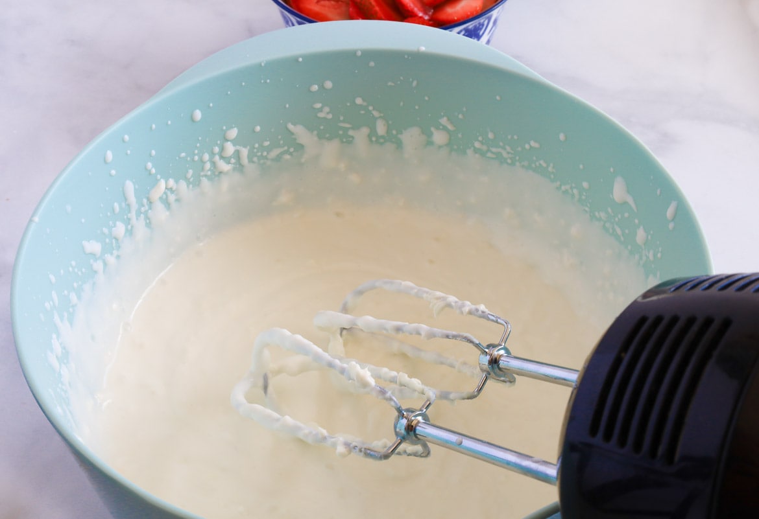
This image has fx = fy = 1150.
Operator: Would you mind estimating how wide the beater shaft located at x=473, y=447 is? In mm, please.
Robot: Probably around 8 millimeters.
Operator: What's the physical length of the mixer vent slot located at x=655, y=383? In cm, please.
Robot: That's around 5.0 centimeters.
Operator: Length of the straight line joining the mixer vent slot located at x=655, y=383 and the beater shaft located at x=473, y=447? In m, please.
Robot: Just about 0.115 meters.
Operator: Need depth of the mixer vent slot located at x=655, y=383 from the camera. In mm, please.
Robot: Estimated at 385 millimeters.
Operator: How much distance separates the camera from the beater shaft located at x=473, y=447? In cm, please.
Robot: About 48.0 centimeters from the camera.
